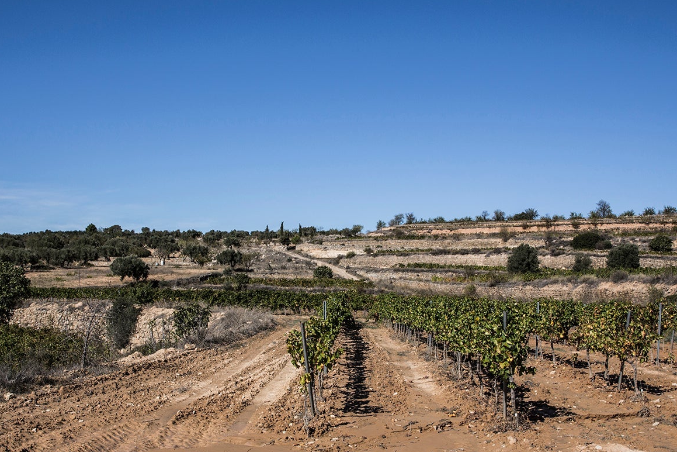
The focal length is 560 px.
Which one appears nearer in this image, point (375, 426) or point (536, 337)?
point (375, 426)

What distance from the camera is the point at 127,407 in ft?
37.9

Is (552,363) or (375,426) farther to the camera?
(552,363)

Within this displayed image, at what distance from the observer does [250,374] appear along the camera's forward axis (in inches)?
626

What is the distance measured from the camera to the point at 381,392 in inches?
531

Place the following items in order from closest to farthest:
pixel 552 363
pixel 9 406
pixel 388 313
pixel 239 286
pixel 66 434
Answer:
pixel 66 434 → pixel 9 406 → pixel 552 363 → pixel 388 313 → pixel 239 286

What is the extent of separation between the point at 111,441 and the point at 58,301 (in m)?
33.2

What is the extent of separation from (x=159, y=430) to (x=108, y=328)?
69.0 ft

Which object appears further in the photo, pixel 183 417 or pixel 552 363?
pixel 552 363

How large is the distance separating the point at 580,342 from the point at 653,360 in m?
2.40

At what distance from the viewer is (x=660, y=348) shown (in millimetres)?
19169

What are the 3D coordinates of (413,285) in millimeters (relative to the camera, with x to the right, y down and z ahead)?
(6512, 5399, 49610)

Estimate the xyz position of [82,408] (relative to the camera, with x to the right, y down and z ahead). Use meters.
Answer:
(-5.28, 3.77, 11.16)

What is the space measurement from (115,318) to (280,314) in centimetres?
1095

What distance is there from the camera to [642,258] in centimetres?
4954

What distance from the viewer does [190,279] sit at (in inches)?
2171

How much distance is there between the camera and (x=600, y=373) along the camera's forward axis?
15113 mm

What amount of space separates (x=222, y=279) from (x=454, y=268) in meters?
23.8

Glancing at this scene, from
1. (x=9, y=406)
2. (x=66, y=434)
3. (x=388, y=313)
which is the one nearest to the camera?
(x=66, y=434)

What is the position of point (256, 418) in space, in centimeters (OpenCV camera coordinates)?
(-168, 395, 1113)

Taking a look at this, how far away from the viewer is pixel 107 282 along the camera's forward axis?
5535 centimetres

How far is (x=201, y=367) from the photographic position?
17.0 meters

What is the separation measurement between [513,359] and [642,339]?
3830 millimetres
